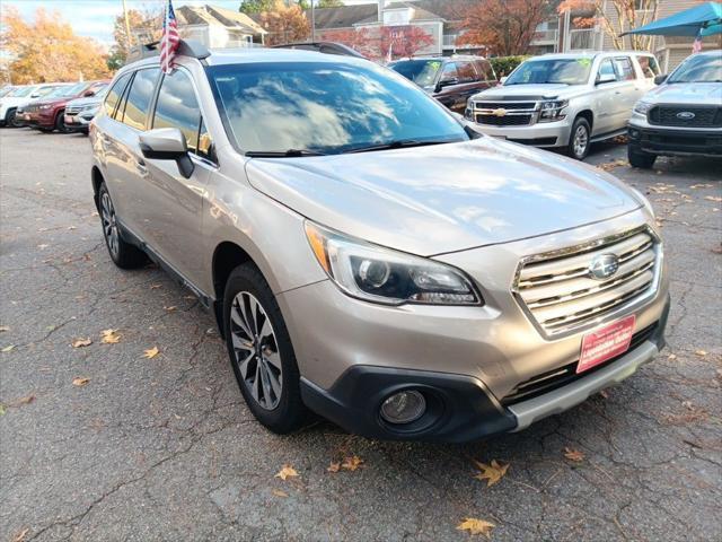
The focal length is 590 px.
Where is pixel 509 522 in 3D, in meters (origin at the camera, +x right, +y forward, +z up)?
(0.57, 2.25, -0.96)

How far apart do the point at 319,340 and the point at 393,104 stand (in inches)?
77.5

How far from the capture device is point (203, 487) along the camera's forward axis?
2502 millimetres

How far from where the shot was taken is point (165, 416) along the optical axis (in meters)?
3.04

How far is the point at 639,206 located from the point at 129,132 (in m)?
3.54

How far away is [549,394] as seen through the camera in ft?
7.47

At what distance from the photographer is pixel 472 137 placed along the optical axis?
368cm

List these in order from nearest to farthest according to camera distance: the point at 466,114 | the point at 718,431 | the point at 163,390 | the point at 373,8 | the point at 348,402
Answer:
the point at 348,402 → the point at 718,431 → the point at 163,390 → the point at 466,114 → the point at 373,8

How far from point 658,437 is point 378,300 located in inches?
62.4

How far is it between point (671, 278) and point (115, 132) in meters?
4.57

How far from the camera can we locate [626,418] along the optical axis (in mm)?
2850

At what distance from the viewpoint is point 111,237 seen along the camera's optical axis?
5.39m

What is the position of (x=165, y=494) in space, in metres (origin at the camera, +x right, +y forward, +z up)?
(-0.82, 2.47, -0.94)

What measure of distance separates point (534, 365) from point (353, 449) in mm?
989

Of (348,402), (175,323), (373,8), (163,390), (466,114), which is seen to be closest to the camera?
(348,402)

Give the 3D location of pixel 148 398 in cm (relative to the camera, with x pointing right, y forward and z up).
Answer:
(-117, 322, -70)

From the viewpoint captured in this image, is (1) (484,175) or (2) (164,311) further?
(2) (164,311)

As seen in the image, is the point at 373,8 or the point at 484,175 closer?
the point at 484,175

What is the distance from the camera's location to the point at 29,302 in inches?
186

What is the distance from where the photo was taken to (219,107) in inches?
124

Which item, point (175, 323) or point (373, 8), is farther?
point (373, 8)

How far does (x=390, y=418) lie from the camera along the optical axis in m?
2.22

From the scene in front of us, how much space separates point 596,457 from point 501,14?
3227 centimetres
